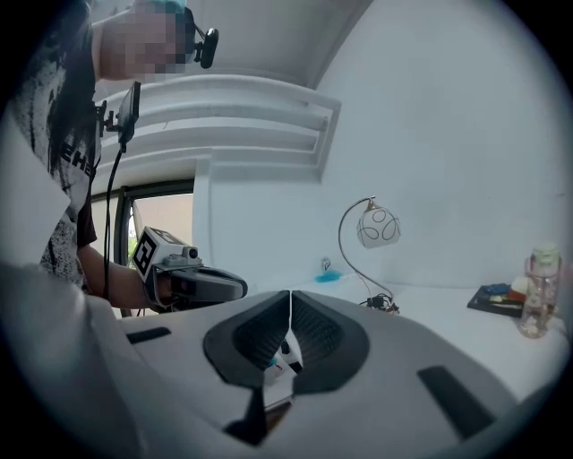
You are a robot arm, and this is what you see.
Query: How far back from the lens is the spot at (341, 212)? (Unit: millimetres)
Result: I'd say 963 millimetres.
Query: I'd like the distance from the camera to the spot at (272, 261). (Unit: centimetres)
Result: Around 93.2 centimetres.
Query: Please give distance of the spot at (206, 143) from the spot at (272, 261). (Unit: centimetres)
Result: roughly 106.9 centimetres
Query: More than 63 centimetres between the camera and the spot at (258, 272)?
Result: Yes.
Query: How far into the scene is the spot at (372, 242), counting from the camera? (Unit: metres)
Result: The camera is 0.341 metres from the spot at (372, 242).
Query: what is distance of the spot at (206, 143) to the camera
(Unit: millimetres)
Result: Maybe 893 millimetres.
